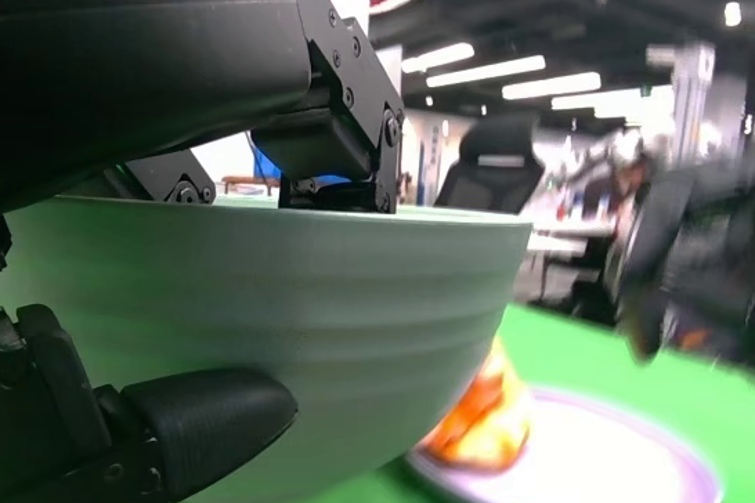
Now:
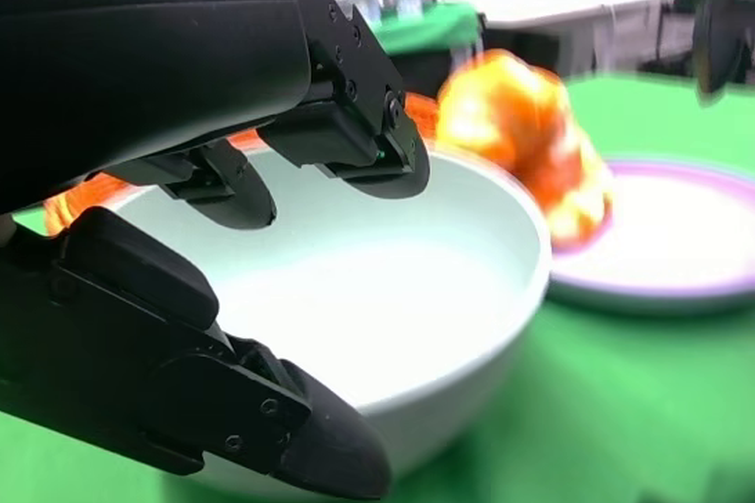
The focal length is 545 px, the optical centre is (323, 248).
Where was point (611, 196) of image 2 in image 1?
[530, 424]
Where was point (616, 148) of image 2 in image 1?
[526, 375]
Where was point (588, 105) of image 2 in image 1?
[498, 332]
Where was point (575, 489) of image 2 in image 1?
out of view
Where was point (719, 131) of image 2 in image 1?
[613, 372]
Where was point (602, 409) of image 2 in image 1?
out of view
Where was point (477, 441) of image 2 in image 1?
out of view
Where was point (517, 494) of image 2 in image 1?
out of view
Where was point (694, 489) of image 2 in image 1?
out of view
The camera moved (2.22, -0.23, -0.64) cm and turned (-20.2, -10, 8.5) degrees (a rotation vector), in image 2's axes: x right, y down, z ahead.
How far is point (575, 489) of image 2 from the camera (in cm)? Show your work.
Match in image 1: out of view, so can't triangulate
Depth ≈ 21.3 cm
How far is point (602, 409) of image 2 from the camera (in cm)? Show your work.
Match in image 1: out of view, so can't triangulate
Depth ≈ 24.6 cm
